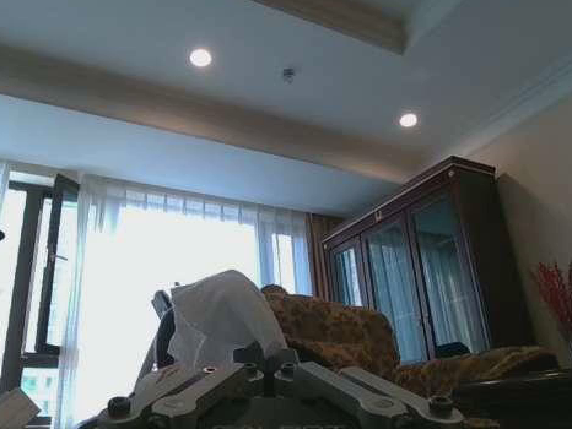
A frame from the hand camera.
Question: Is the point at [516, 349] nearer to the camera than the point at [568, 156], or the other way round? Format: JSON
Answer: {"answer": "point at [516, 349]"}

Question: Less than 900 cm between the lens and the point at [502, 137]? Format: JSON
Answer: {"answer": true}

Question: need distance the point at [568, 156] to the point at [518, 129]
[cm] Format: JSON
Answer: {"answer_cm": 45}

Question: Say the depth of the point at [518, 129]. [cm] Format: JSON
Answer: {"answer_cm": 358}

Question: Tell me how far into the scene the point at [36, 101] sits, measured from the camera. [cm] Format: JSON
Answer: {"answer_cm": 295}

Question: Do you think the point at [539, 363] or the point at [368, 147] is closer to the camera? Format: JSON
Answer: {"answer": "point at [539, 363]"}

